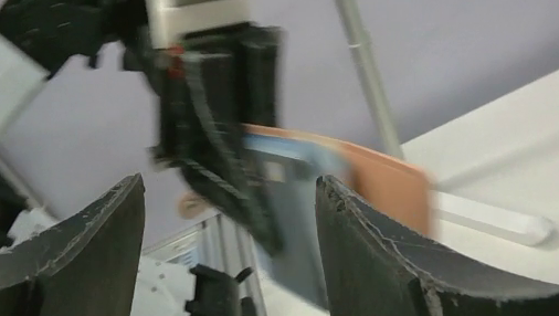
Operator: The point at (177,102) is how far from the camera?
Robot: Roughly 273 millimeters
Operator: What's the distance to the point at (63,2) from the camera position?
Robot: Roughly 295 millimeters
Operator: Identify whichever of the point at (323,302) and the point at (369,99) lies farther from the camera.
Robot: The point at (369,99)
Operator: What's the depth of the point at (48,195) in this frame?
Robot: Roughly 768 millimeters
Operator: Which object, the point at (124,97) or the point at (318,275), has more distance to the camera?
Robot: The point at (124,97)
